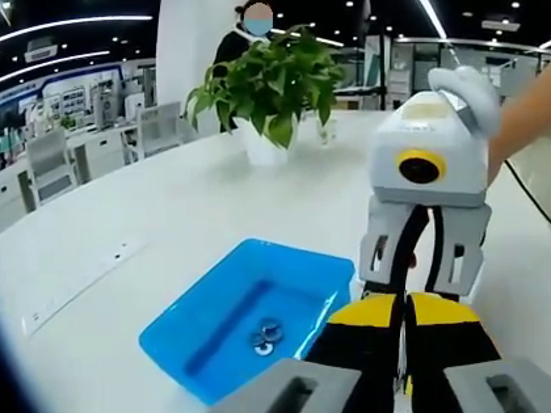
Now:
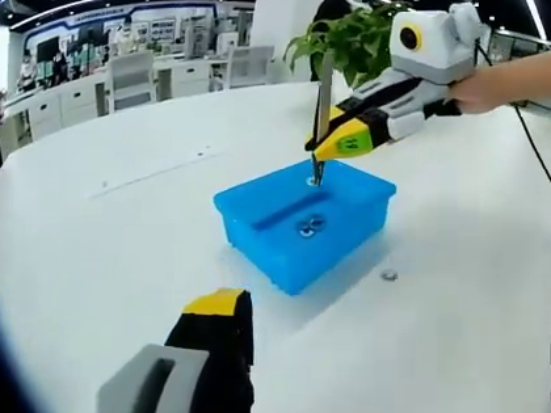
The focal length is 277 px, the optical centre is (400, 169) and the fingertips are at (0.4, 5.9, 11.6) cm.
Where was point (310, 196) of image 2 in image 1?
[249, 292]
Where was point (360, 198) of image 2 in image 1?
[313, 284]
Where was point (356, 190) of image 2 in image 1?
[303, 274]
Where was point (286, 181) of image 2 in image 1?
[219, 284]
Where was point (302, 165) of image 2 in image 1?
[231, 256]
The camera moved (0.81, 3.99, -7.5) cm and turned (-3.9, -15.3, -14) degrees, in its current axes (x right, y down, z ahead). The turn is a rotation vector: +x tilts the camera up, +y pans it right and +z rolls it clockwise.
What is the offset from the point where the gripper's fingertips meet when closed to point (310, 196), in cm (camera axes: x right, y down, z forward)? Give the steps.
Same point in image 1: (249, 292)
Lens distortion: too large to triangulate
Estimated depth ≈ 34.9 cm
Right of the camera ≈ -11.8 cm
Down from the camera ≈ 3.5 cm
From the fingertips = (right, down, depth) - fingertips = (-11.8, 3.5, 34.9) - (0.4, 5.9, 11.6) = (-12.2, -2.4, 23.3) cm
Between the fingers? no
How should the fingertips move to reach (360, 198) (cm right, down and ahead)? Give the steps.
Same point in image 1: (313, 284)
Lens distortion: too large to triangulate
Estimated depth ≈ 33.9 cm
Right of the camera = (x - centre x) × depth / focal length = (360 - 400) × 33.9 / 277 = -4.9 cm
Down from the camera = (y - centre y) × depth / focal length = (198 - 169) × 33.9 / 277 = 3.5 cm
From the fingertips = (right, down, depth) - fingertips = (-4.9, 3.5, 33.9) - (0.4, 5.9, 11.6) = (-5.3, -2.4, 22.3) cm
Between the fingers? no
